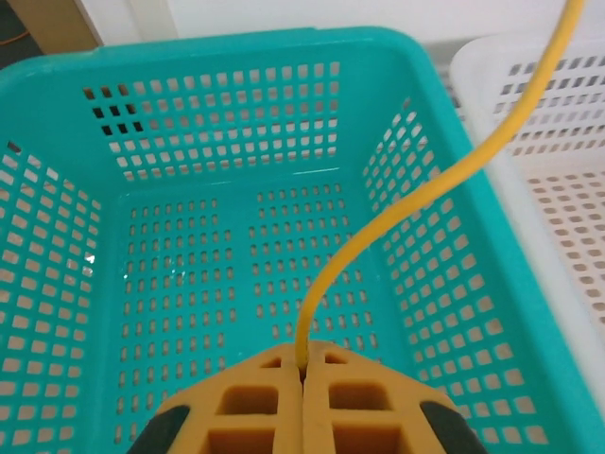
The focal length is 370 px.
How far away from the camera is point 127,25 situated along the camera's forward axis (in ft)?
0.994

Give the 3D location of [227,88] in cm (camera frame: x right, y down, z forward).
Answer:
(-4.7, -9.0, 24.4)

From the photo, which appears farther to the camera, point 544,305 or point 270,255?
point 270,255

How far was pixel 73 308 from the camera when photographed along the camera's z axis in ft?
0.748

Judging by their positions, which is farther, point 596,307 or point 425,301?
point 596,307

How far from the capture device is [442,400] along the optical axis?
64 mm

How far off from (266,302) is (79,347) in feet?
0.387

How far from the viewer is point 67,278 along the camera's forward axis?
233 mm

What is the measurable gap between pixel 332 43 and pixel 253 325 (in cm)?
18.8

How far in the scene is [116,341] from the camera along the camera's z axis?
239 mm

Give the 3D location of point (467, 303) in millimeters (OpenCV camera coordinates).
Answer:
(82, 38, 177)

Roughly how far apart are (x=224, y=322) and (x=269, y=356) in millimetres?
172

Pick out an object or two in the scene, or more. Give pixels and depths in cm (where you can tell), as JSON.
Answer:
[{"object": "yellow cable", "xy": [379, 227]}, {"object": "teal basket", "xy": [236, 42], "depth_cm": 22.8}]

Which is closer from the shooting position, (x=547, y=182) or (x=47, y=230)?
(x=47, y=230)

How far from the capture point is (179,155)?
0.282 metres

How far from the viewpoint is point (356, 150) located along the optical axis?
0.281 m

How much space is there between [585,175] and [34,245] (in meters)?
0.405

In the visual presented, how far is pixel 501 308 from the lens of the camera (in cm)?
15.7
